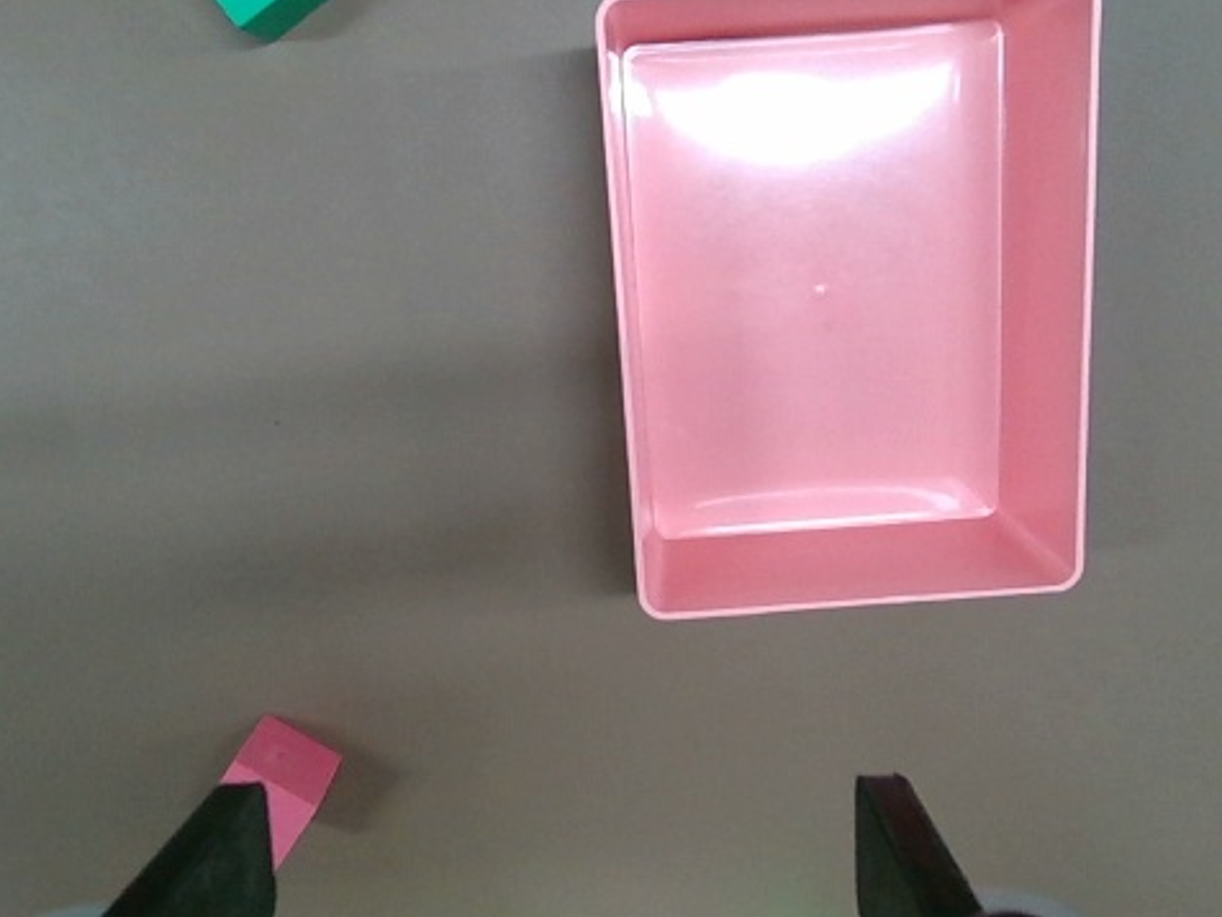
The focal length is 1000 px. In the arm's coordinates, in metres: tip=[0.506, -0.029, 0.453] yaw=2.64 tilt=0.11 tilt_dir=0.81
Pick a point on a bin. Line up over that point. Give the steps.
Bin: at (861, 581)
Where the gripper would land: (621, 394)
Error right in the image ≈ 0.134 m
Error up in the image ≈ -0.114 m
Image right, in the arm's axes = (cos(yaw), sin(yaw)) = (cos(2.64), sin(2.64)) = (-0.877, 0.481)
Image up, in the arm's axes = (-sin(yaw), cos(yaw)) = (-0.481, -0.877)
Move = error right × image right + error up × image up = 0.134 × (-0.877, 0.481) + (-0.114) × (-0.481, -0.877) = (-0.063, 0.164) m
New position = tip + move = (0.506, -0.029) + (-0.063, 0.164) = (0.443, 0.135) m
Distance to move = √((-0.063)² + 0.164²) = 0.176 m
Lined up before moving (within 0.02 m)? 0.176 ≥ 0.02, so no
